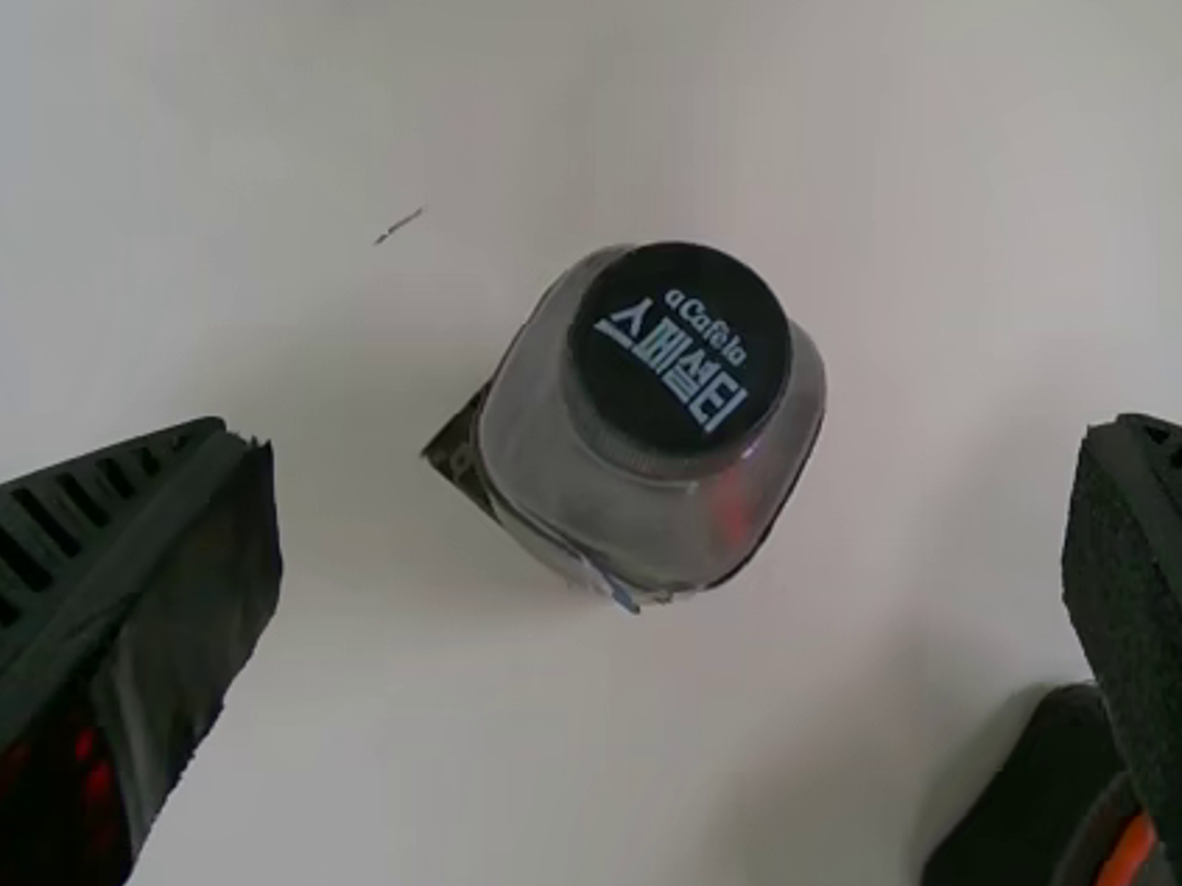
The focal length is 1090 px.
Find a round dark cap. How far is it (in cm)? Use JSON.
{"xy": [680, 333], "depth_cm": 18.5}
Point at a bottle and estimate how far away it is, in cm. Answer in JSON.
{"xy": [655, 398], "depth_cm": 18.2}
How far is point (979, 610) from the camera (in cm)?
35.1
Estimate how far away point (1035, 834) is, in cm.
30.4
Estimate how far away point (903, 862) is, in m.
0.326
